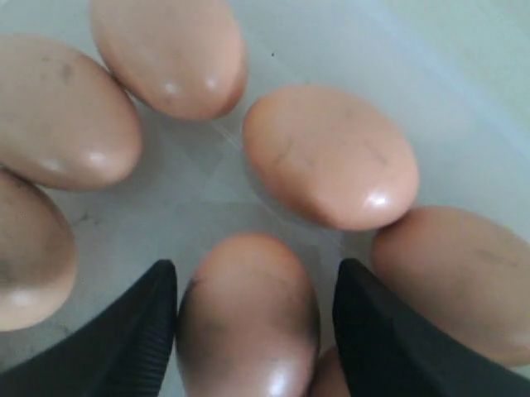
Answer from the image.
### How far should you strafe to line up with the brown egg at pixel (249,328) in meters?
Left by 0.003 m

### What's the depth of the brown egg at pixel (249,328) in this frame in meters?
0.100 m

